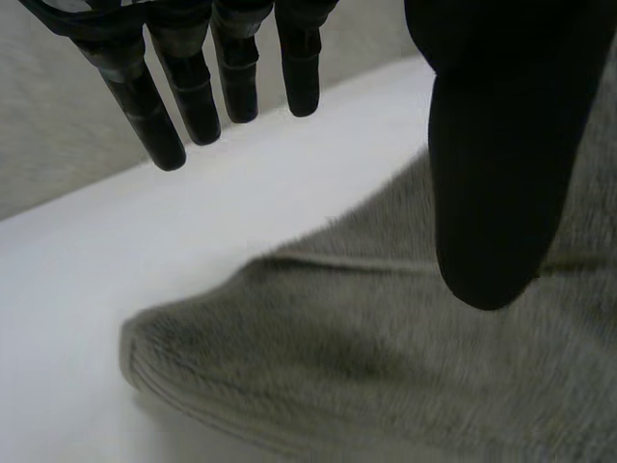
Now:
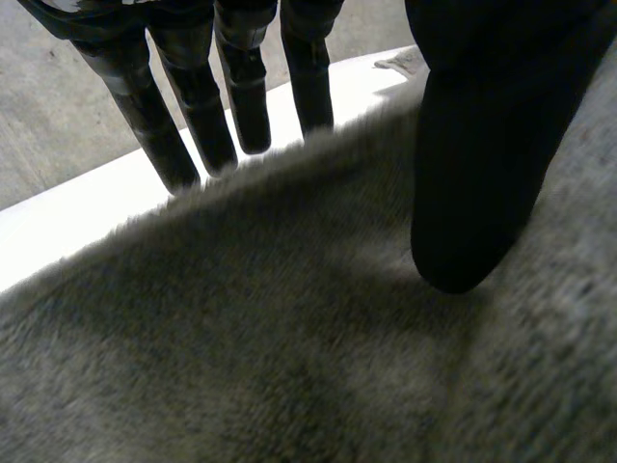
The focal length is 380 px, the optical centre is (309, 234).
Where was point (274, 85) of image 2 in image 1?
[345, 79]
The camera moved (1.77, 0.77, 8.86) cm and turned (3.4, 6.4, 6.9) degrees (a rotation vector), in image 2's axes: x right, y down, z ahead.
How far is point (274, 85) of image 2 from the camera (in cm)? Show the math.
In image 1: (345, 79)
Lens distortion: small
Corrected for the turn = (345, 79) rotated by (-3.4, -6.4, -6.9) degrees = (285, 104)
Parallax in y = 104 - 85 = 19 px
Pixels from centre = 104 - 234 = -130 px
Depth = (focal length · move down - pixels from centre · move ahead) / parallax = (380 · 0.77 - (-130) · 8.86) / 19 = (292.6 - (-1151.8)) / 19 = 1444.4 / 19 = 76.0 cm
